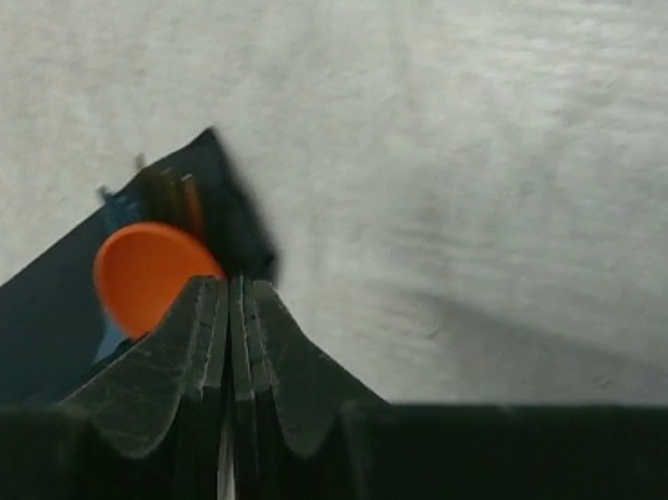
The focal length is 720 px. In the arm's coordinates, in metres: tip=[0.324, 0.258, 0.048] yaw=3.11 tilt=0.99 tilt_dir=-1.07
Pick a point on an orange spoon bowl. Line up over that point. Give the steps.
Orange spoon bowl: at (149, 259)
Where the gripper would land: (326, 257)
Offset right in the image ≈ -0.055 m
Offset up in the image ≈ -0.006 m
Image right, in the arm's axes = (cos(yaw), sin(yaw)) = (cos(3.11), sin(3.11)) = (-1.000, 0.032)
Image up, in the arm's axes = (-sin(yaw), cos(yaw)) = (-0.032, -1.000)
Move = offset right × image right + offset up × image up = -0.055 × (-1.000, 0.032) + (-0.006) × (-0.032, -1.000) = (0.055, 0.004) m
New position = tip + move = (0.324, 0.258) + (0.055, 0.004) = (0.379, 0.262) m
Distance to move = √(0.055² + 0.004²) = 0.055 m
Lined up before the move (within 0.02 m)? 0.055 ≥ 0.02, so no
